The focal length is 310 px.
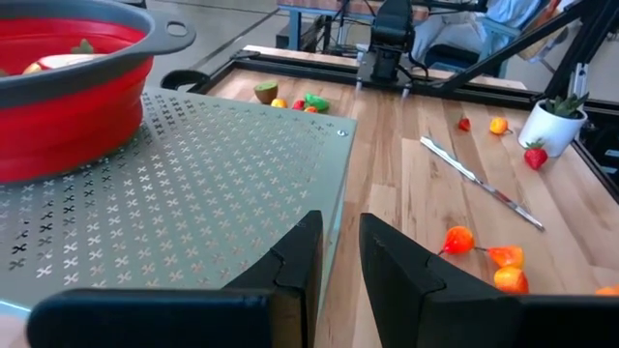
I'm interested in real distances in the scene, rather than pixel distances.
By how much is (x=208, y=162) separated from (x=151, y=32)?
9.7 centimetres

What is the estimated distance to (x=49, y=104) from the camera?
0.164 m

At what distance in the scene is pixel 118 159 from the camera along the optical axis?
229 mm

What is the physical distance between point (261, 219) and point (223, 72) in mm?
623

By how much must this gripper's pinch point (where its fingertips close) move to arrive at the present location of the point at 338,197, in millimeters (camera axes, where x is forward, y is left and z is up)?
(113, -9, 4)

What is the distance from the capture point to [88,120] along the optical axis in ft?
0.625

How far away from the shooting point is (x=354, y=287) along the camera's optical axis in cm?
33.1

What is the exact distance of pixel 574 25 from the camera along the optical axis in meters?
0.631

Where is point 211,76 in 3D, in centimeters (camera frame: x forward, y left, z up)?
(69.7, 22.3, 22.2)

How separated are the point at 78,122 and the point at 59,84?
3.1cm

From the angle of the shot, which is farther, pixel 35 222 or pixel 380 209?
pixel 380 209

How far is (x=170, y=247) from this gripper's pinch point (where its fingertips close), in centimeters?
11.1

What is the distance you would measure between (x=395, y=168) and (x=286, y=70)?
410mm

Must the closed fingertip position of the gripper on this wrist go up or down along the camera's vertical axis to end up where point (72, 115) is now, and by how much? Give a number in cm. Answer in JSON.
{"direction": "up", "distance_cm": 5.4}

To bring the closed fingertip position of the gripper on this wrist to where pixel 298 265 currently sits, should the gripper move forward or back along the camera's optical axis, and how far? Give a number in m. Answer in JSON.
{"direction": "back", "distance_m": 0.042}

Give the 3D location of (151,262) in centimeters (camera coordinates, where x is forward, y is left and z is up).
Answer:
(16.5, 8.5, -4.6)

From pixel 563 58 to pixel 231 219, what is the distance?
2.493ft

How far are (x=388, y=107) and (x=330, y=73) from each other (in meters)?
0.176

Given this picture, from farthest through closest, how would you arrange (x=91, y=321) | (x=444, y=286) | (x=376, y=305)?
(x=376, y=305) > (x=444, y=286) > (x=91, y=321)

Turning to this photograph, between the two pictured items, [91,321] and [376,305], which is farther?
[376,305]

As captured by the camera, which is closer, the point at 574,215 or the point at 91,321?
the point at 91,321

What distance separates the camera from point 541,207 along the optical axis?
1.458 ft

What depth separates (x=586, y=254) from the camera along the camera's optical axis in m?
0.382

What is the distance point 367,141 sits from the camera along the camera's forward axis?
552 mm

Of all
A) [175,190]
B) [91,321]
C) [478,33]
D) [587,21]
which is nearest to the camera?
[91,321]

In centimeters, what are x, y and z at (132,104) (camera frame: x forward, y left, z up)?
(22.8, 13.1, 5.3)

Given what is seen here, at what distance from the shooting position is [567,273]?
0.358 m
